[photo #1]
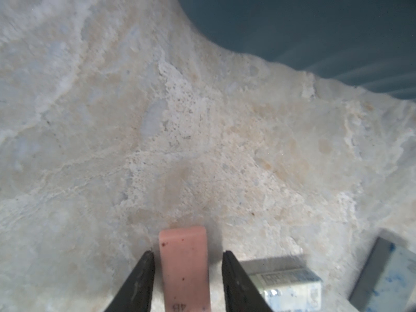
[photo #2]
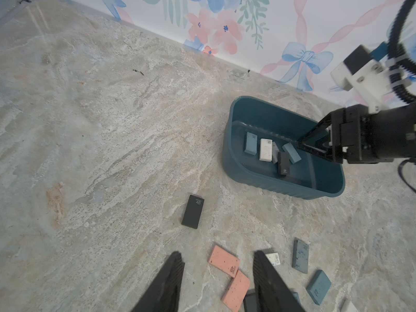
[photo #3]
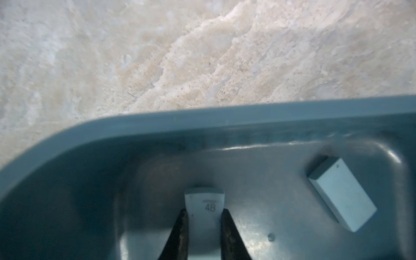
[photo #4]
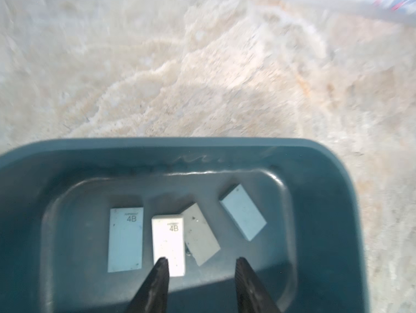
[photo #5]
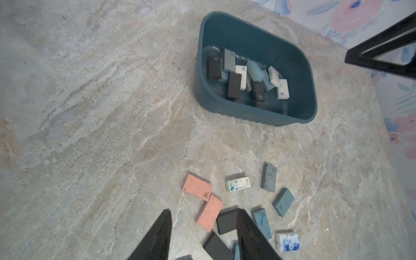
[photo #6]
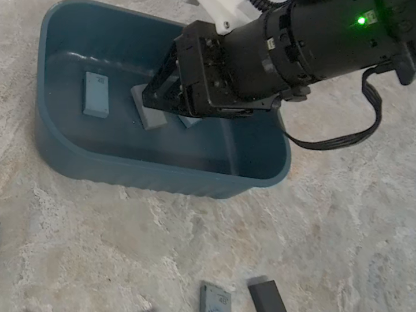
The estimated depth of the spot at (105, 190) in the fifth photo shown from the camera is 192 mm.
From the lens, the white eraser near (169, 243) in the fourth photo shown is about 143 mm away.
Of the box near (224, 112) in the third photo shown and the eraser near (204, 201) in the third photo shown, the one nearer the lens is the box.
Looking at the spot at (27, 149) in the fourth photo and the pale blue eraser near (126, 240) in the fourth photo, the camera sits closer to the spot at (27, 149) in the fourth photo.
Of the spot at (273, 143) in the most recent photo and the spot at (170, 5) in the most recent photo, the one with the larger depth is the spot at (170, 5) in the most recent photo.
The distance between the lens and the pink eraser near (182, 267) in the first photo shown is 87 mm.
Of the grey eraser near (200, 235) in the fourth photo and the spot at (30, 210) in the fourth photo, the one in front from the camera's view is the spot at (30, 210) in the fourth photo.
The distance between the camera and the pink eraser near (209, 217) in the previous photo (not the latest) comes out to 219 mm.
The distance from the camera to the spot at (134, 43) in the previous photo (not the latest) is 253 mm.
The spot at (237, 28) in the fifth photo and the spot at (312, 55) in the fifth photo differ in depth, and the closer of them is the spot at (237, 28) in the fifth photo.
